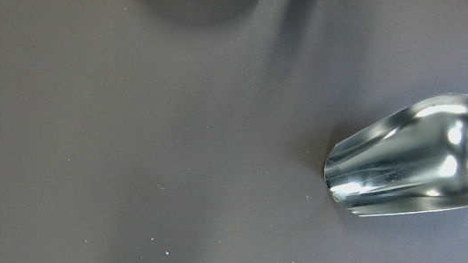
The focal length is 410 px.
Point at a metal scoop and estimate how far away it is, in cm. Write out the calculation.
Position in the image: (402, 165)
Endpoints: (394, 114), (401, 213)
Apparent size = sqrt((401 - 394)**2 + (213 - 114)**2) = 99 px
True size ~ 9.0 cm
Distance from the camera = focal length * true size / apparent size = 410 * 9.0 / 99 = 37.3 cm
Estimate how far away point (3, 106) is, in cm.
42.1
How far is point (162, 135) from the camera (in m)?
0.406
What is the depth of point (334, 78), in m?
0.399
